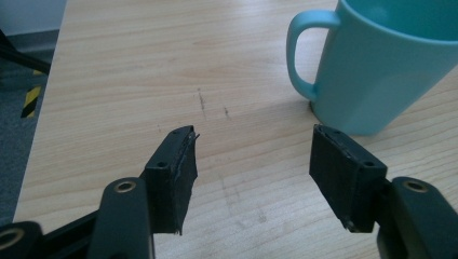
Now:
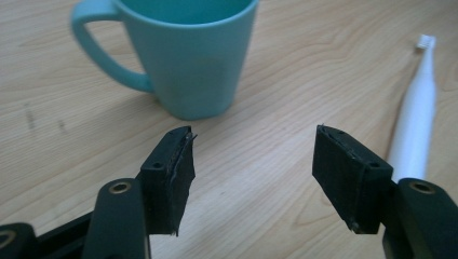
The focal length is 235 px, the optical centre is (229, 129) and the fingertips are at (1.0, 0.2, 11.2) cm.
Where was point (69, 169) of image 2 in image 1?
[233, 150]
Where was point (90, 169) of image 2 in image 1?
[251, 155]
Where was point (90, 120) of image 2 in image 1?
[250, 113]
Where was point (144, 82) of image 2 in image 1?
[309, 89]
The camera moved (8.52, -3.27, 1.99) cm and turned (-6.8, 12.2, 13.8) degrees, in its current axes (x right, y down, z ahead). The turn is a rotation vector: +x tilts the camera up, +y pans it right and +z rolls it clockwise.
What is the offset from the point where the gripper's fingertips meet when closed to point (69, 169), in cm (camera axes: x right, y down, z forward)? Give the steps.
In image 1: (233, 150)
Lens distortion: small
With the camera's turn undone = (233, 150) rotated by (6.8, -12.2, -13.8) degrees = (185, 127)
Parallax in x = 185 - 69 = 116 px
Pixels from centre = 185 - 229 = -44 px
Depth = (focal length · move right - pixels from centre · move ahead) / parallax = (235 · 8.52 - (-44) · 1.99) / 116 = (2002.2 - (-87.56)) / 116 = 2089.76 / 116 = 18.0 cm
Right of the camera = (x - centre x) · depth / focal length = (69 - 229) · 18.0 / 235 = -12.3 cm
Down from the camera = (y - centre y) · depth / focal length = (169 - 129) · 18.0 / 235 = 3.1 cm
Offset = (right, down, depth) - fingertips = (-12.3, 3.1, 18.0) - (1.0, 0.2, 11.2) = (-13.3, 2.9, 6.8) cm
If I closed now, would that point be between the fingertips? no
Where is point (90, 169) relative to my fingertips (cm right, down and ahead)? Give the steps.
In image 1: (251, 155)
Lens distortion: small
With the camera's turn undone = (251, 155) rotated by (6.8, -12.2, -13.8) degrees = (203, 127)
Parallax in x = 203 - 90 = 113 px
Pixels from centre = 203 - 229 = -26 px
Depth = (focal length · move right - pixels from centre · move ahead) / parallax = (235 · 8.52 - (-26) · 1.99) / 113 = (2002.2 - (-51.74)) / 113 = 2053.94 / 113 = 18.2 cm
Right of the camera = (x - centre x) · depth / focal length = (90 - 229) · 18.2 / 235 = -10.8 cm
Down from the camera = (y - centre y) · depth / focal length = (169 - 129) · 18.2 / 235 = 3.1 cm
Offset = (right, down, depth) - fingertips = (-10.8, 3.1, 18.2) - (1.0, 0.2, 11.2) = (-11.8, 2.9, 7.0) cm
If I closed now, would that point be between the fingertips? no
